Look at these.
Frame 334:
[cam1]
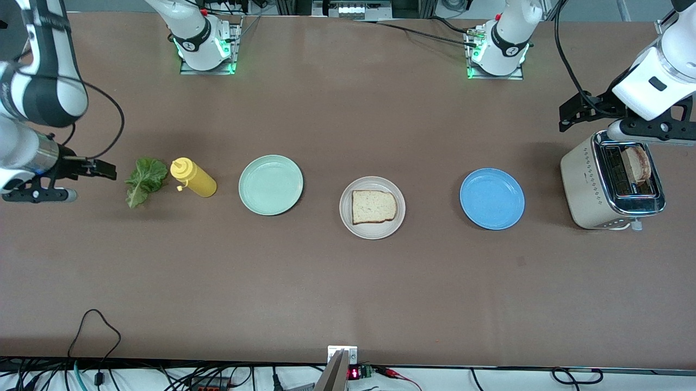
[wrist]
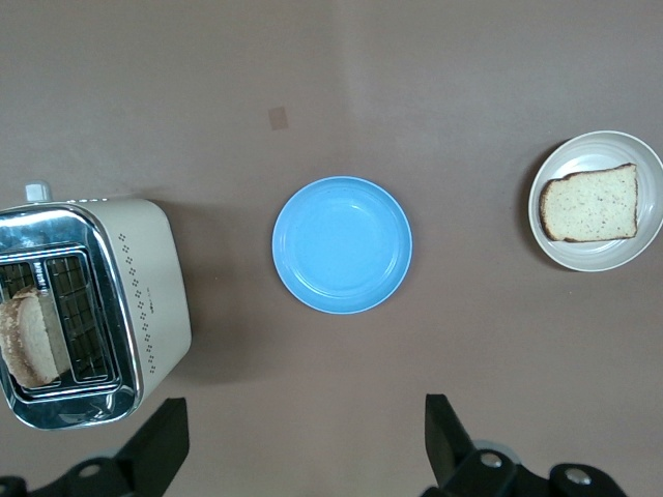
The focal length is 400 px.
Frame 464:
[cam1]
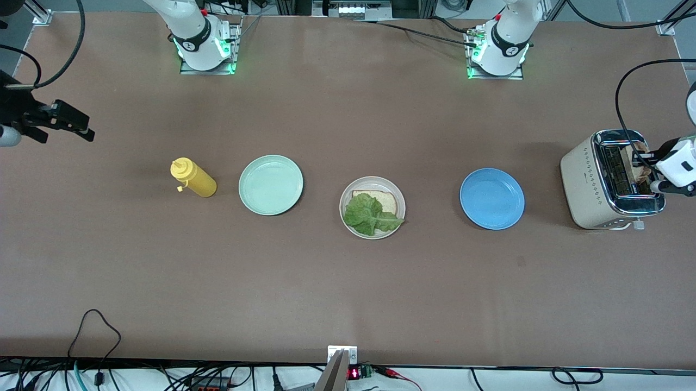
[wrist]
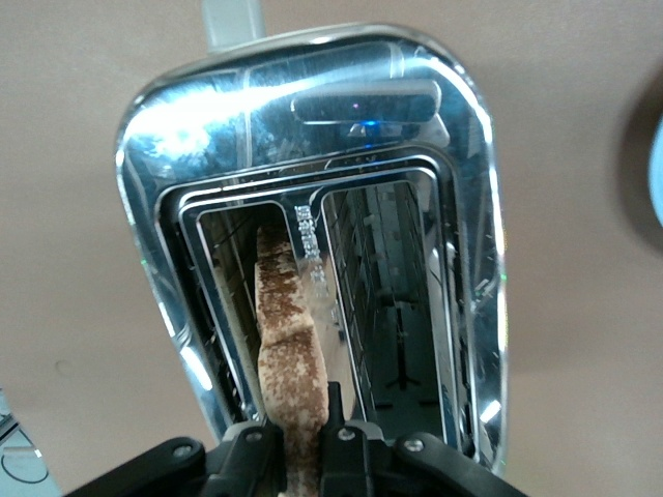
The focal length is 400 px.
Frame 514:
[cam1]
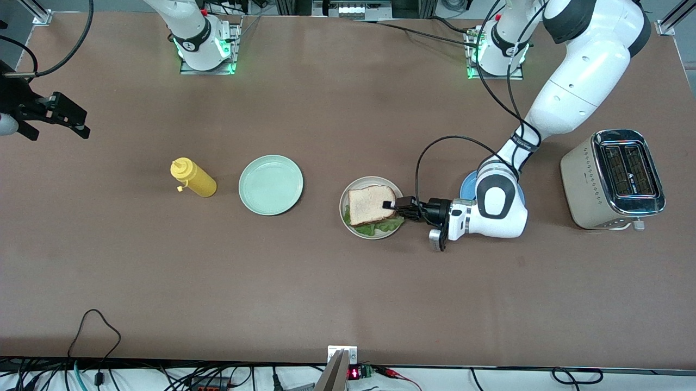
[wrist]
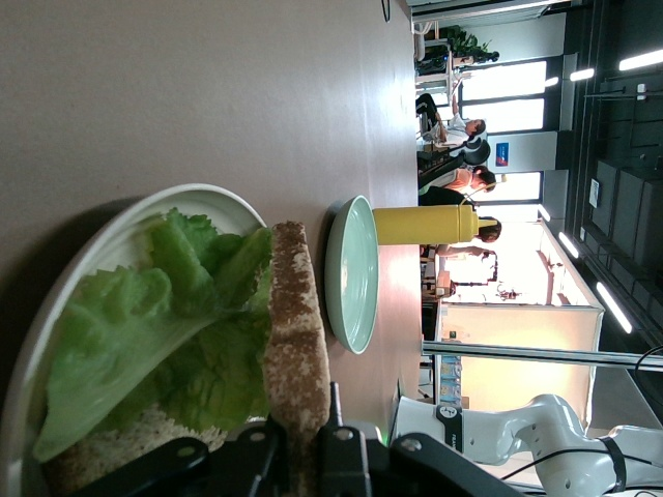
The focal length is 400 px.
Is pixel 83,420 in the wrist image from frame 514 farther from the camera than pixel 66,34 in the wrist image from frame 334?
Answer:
no
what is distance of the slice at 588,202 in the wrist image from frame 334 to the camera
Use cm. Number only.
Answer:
56.8
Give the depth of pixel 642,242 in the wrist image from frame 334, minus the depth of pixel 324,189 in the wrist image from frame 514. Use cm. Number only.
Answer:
10.9
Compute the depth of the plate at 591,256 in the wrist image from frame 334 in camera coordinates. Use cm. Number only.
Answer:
58.7
